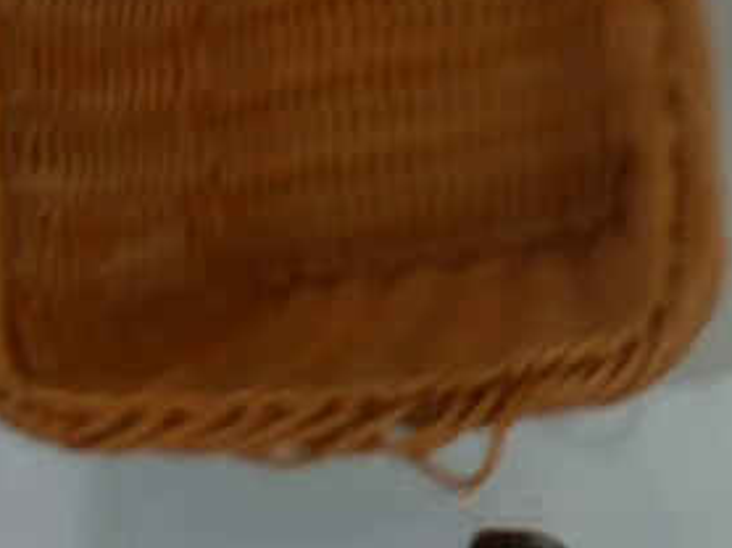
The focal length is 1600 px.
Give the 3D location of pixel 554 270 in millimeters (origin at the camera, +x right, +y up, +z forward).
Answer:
(50, 1, 423)

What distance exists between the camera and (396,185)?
1.470ft

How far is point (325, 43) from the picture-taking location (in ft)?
1.501

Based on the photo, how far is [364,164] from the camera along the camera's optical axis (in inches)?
17.77

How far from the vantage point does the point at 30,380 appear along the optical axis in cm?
40.2

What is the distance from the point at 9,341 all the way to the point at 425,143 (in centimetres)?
12.6

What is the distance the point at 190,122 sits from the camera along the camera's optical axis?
47.2cm

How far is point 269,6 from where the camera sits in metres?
0.465

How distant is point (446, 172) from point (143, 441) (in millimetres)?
119

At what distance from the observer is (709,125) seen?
13.58 inches

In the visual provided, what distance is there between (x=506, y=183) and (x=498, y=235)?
0.048 ft

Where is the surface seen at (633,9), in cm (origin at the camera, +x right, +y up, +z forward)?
(5.9, 5.9, 35.5)

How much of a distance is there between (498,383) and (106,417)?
0.326 feet

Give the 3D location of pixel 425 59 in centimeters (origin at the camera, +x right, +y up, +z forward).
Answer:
(1.7, 6.0, 44.5)

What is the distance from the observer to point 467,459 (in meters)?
0.446

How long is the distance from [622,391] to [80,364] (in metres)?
0.153

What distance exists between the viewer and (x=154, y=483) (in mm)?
485

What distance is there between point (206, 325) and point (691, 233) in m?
0.166
